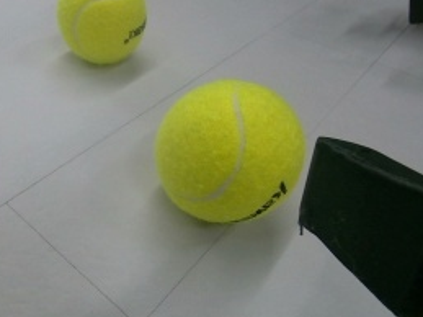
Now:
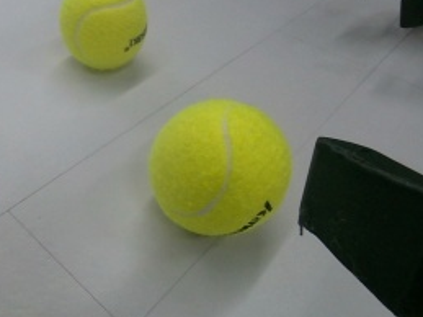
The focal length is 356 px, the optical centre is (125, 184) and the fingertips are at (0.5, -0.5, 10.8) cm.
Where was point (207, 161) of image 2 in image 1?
[218, 139]
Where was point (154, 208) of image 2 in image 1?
[160, 197]
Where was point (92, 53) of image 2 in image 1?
[91, 46]
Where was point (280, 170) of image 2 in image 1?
[295, 149]
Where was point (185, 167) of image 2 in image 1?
[195, 147]
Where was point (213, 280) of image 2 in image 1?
[225, 270]
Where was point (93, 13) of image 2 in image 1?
[92, 4]
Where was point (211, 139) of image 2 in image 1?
[222, 117]
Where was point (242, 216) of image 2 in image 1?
[256, 198]
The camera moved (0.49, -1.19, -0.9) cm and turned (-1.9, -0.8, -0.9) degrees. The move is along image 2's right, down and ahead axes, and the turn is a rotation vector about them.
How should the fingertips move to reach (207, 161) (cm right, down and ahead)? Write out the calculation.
Match in image 1: (218, 139)
Lens distortion: small
Corrected for the turn = (218, 139) rotated by (1.9, 0.8, 0.9) degrees = (225, 128)
Shift in y = 128 - 161 = -33 px
Pixels from centre = 128 - 184 = -56 px
Depth = (focal length * move down - pixels from centre * move ahead) / shift = (356 * (-1.19) - (-56) * (-0.9)) / (-33) = (-423.64 - 50.4) / (-33) = -474.04 / (-33) = 14.4 cm
Right of the camera = (x - centre x) * depth / focal length = (207 - 125) * 14.4 / 356 = 3.3 cm
Down from the camera = (y - centre y) * depth / focal length = (161 - 184) * 14.4 / 356 = -0.9 cm
From the fingertips = (right, down, depth) - fingertips = (3.3, -0.9, 14.4) - (0.5, -0.5, 10.8) = (2.8, -0.4, 3.6) cm
If I closed now, would that point be between the fingertips? no
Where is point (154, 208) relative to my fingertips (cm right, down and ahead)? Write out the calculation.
Match in image 1: (160, 197)
Lens distortion: small
Corrected for the turn = (160, 197) rotated by (1.9, 0.8, 0.9) degrees = (165, 186)
Shift in y = 186 - 208 = -22 px
Pixels from centre = 186 - 184 = 2 px
Depth = (focal length * move down - pixels from centre * move ahead) / shift = (356 * (-1.19) - 2 * (-0.9)) / (-22) = (-423.64 - (-1.8)) / (-22) = -421.84 / (-22) = 19.2 cm
Right of the camera = (x - centre x) * depth / focal length = (154 - 125) * 19.2 / 356 = 1.6 cm
Down from the camera = (y - centre y) * depth / focal length = (208 - 184) * 19.2 / 356 = 1.3 cm
From the fingertips = (right, down, depth) - fingertips = (1.6, 1.3, 19.2) - (0.5, -0.5, 10.8) = (1.1, 1.8, 8.4) cm
If I closed now, would that point be between the fingertips? no
